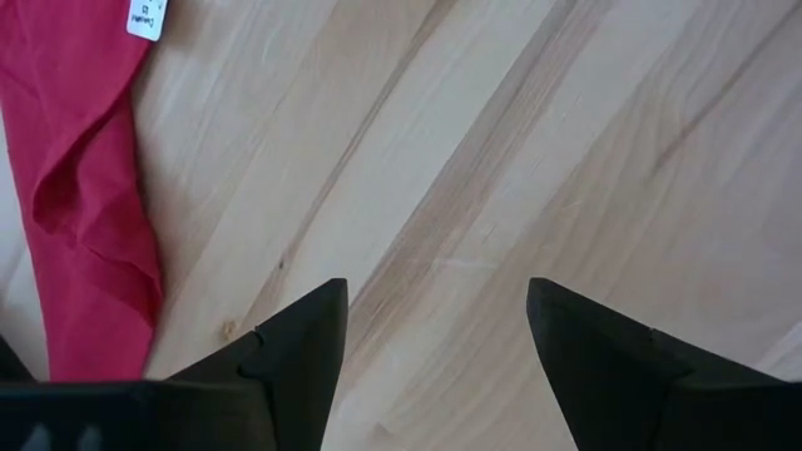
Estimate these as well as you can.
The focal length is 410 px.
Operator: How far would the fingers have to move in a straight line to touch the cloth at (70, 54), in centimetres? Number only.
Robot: 30
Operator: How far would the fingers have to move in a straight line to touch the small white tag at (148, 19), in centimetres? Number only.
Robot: 24
